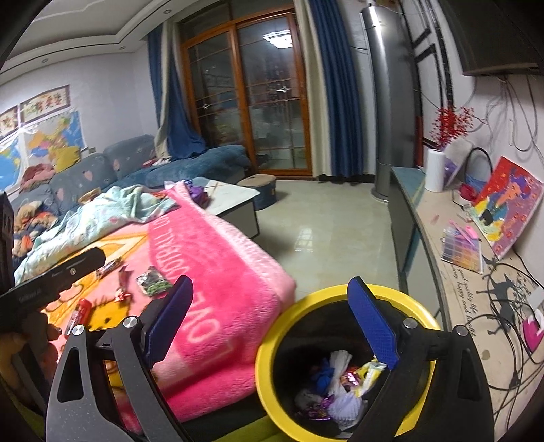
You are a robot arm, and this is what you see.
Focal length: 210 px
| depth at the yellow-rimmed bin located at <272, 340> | 26.4cm |
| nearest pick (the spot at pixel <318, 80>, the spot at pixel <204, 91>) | The spot at pixel <318, 80> |
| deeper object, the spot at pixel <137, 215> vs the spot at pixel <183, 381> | The spot at pixel <137, 215> |
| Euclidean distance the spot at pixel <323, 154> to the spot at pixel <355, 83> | 82.0cm |
